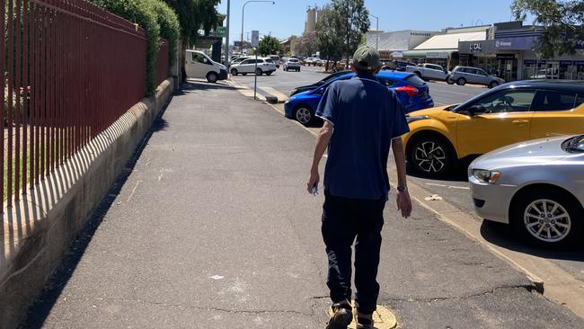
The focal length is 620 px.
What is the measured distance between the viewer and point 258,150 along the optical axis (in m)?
11.1

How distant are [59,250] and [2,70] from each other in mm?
1646

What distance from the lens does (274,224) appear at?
6371 millimetres

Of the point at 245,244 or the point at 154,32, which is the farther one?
the point at 154,32

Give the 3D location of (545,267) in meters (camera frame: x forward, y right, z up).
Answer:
(5.88, 2.41, -0.98)

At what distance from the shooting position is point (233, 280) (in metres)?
4.77

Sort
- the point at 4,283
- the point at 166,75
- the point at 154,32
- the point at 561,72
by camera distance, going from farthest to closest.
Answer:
the point at 561,72
the point at 166,75
the point at 154,32
the point at 4,283

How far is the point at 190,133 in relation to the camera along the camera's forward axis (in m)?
12.8

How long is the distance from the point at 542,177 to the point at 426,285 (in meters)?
2.05

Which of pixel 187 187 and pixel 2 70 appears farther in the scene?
pixel 187 187

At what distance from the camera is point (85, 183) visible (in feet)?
19.2

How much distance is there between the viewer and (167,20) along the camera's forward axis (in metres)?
20.4

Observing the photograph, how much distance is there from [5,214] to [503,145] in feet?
23.6

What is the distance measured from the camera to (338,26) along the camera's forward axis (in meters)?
74.4

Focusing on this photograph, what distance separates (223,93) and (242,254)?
75.8ft

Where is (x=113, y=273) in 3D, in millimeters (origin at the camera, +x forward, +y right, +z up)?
(4719, -1360, -832)

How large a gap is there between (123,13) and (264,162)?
18.0 ft

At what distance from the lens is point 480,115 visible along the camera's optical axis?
9.43 metres

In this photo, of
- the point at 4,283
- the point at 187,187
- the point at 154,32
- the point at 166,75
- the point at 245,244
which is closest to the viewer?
the point at 4,283

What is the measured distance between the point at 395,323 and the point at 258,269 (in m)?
1.31

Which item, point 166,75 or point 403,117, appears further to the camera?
point 166,75

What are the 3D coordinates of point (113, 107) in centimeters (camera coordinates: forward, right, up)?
(897, -258, 83)

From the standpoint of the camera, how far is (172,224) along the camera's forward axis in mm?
6148
